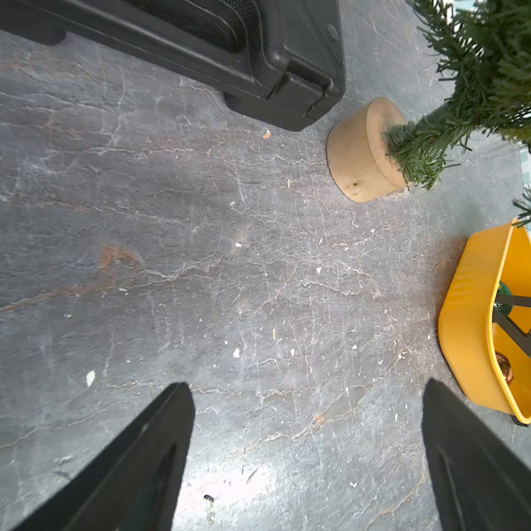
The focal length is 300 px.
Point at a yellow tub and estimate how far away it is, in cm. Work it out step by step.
Position in the image: (497, 257)
Opposite edges: (486, 406), (496, 227)
Size in pixels = √((496 − 486)² + (406 − 227)²) = 179 px
Physical size ≈ 23.2 cm
Distance = focal length × physical size / size in pixels = 300 × 23.2 / 179 = 38.9 cm
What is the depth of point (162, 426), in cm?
7.8
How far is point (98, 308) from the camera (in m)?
0.152
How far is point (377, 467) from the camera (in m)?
0.265
